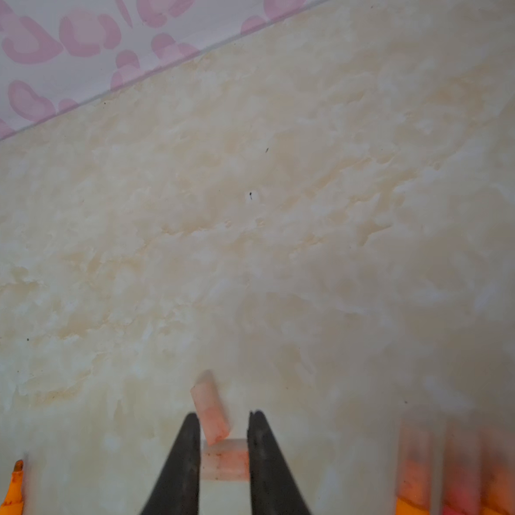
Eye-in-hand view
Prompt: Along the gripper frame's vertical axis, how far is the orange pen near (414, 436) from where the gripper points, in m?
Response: The TCP, moving up or down in the tool frame to center on the orange pen near (414, 436), needs to go 0.072 meters down.

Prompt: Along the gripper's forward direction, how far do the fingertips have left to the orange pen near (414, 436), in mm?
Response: Close to 46 millimeters.

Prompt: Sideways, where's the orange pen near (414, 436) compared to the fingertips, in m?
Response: Roughly 0.113 meters right for the orange pen near (414, 436).

